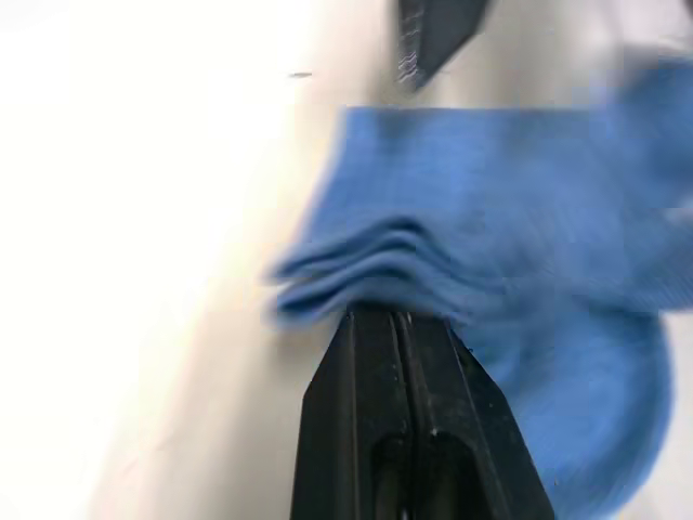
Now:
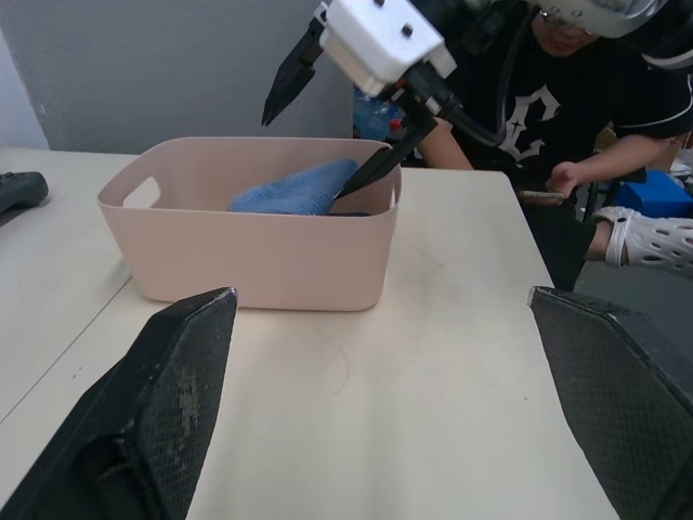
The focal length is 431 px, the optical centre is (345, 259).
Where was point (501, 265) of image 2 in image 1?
out of view
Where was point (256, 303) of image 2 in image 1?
out of view
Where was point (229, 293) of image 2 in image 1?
on the gripper
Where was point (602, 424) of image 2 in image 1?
on the gripper
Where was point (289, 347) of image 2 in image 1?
out of view
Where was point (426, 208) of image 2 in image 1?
out of view
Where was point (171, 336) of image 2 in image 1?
on the gripper
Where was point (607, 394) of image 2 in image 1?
on the gripper
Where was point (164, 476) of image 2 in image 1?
on the gripper
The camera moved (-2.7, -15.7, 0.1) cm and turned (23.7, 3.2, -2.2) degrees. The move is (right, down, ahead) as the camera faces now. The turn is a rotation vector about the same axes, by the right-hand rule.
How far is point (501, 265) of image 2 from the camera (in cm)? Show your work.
Match in image 1: out of view, so can't triangulate
Estimated depth: about 41.3 cm
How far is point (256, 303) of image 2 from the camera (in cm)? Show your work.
Match in image 1: out of view, so can't triangulate
Estimated depth: about 35.6 cm
